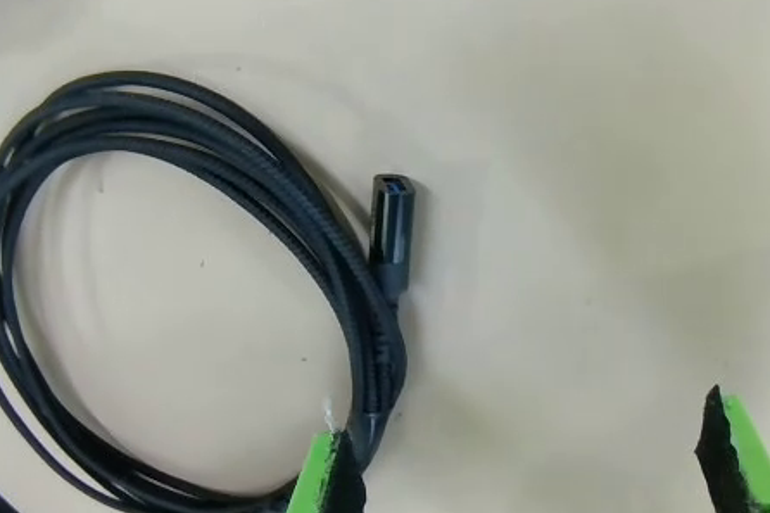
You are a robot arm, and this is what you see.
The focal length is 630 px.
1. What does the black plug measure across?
11 millimetres
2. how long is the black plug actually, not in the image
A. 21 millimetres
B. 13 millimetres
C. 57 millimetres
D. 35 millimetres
D
